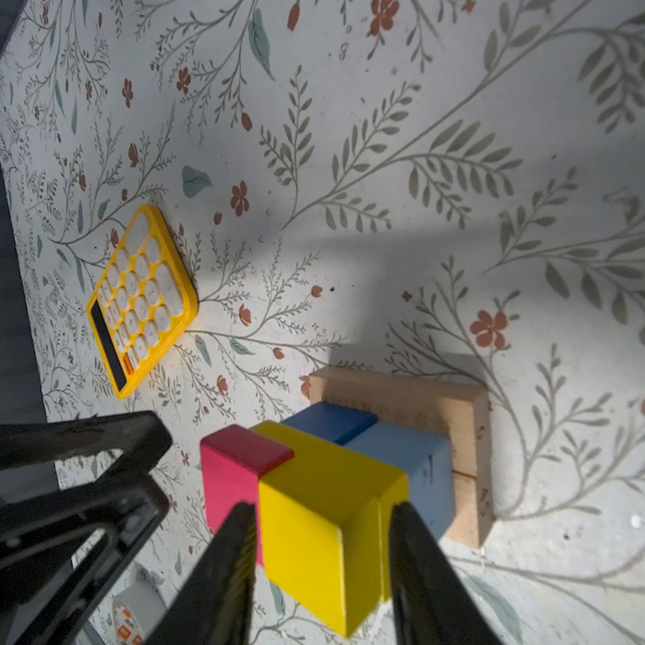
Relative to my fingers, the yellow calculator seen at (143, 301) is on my left.
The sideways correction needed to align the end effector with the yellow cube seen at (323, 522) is one millimetre to the right.
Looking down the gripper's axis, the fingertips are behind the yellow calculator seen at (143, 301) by one hundred ninety millimetres.
